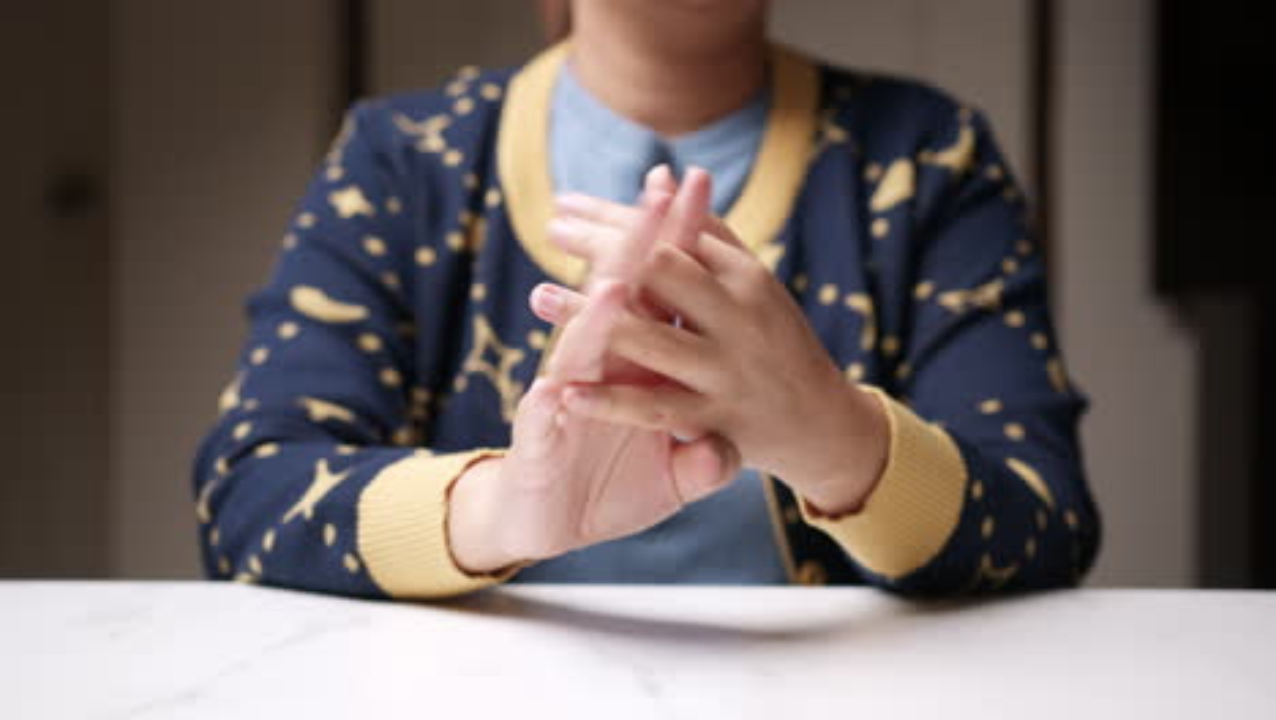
Estimate the yellow cuff near column 903, row 500's real width, not how big it looks in the image. Measure in metres. -> 0.08
How distant is the light blue shirt near column 617, row 175 from the yellow cuff near column 903, row 500 in metres? -> 0.35
Depth comparison between the light blue shirt and the yellow cuff near column 903, row 500: which is farther? -> light blue shirt
